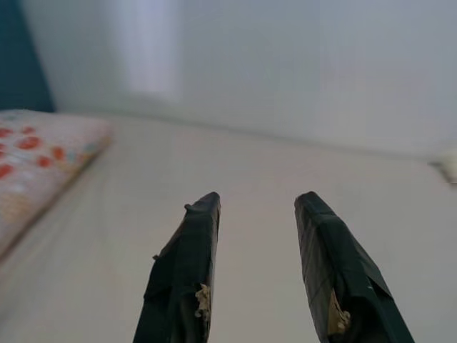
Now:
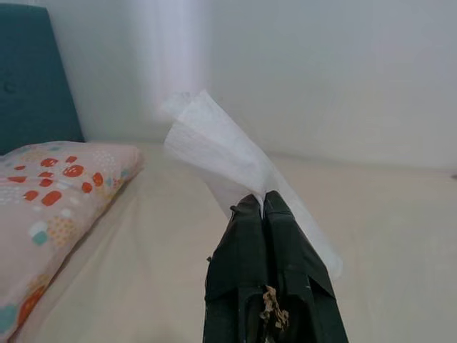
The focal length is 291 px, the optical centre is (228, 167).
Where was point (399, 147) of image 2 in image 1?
[379, 132]
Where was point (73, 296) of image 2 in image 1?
[21, 276]
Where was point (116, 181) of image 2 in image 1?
[78, 156]
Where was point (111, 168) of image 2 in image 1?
[73, 142]
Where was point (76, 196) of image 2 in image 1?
[31, 170]
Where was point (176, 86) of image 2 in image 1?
[151, 57]
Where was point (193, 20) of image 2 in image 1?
out of view
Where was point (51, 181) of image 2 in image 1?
[3, 154]
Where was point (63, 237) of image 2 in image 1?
[12, 214]
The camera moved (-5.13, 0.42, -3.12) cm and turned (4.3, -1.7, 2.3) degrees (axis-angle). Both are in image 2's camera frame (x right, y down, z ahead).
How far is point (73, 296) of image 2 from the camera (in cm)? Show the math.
Same point in image 1: (21, 276)
Lens distortion: small
Without the rotation = (21, 276) rotated by (-4.3, 1.7, -2.3) degrees = (32, 307)
Parallax in x = 32 - 73 = -41 px
Pixels from centre = 32 - 228 = -196 px
Depth = (focal length × move right - pixels from centre × move ahead) / parallax = (291 × (-5.13) - (-196) × (-3.12)) / (-41) = (-1492.83 - 611.52) / (-41) = -2104.35 / (-41) = 51.3 cm
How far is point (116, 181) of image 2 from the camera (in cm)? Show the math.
Same point in image 1: (78, 156)
Lens distortion: small
Without the rotation = (78, 156) rotated by (-4.3, 1.7, -2.3) degrees = (89, 184)
Parallax in x = 89 - 116 = -27 px
Pixels from centre = 89 - 228 = -139 px
Depth = (focal length × move right - pixels from centre × move ahead) / parallax = (291 × (-5.13) - (-139) × (-3.12)) / (-27) = (-1492.83 - 433.68) / (-27) = -1926.51 / (-27) = 71.4 cm
